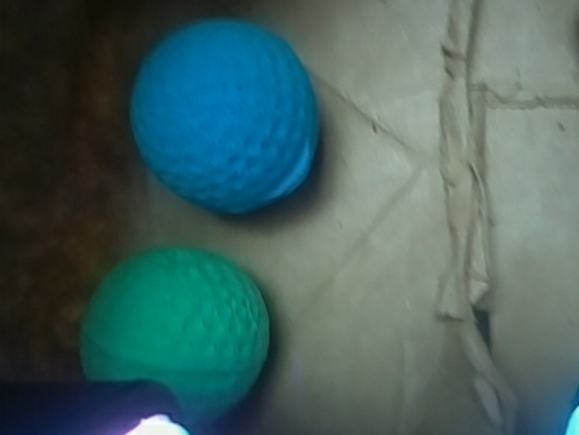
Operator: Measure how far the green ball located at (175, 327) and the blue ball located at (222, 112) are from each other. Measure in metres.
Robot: 0.044 metres
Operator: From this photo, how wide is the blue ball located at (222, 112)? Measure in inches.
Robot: 1.5 inches
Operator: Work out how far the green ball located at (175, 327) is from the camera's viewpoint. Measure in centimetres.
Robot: 9.9 centimetres
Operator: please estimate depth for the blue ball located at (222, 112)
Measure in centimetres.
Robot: 9.6 centimetres
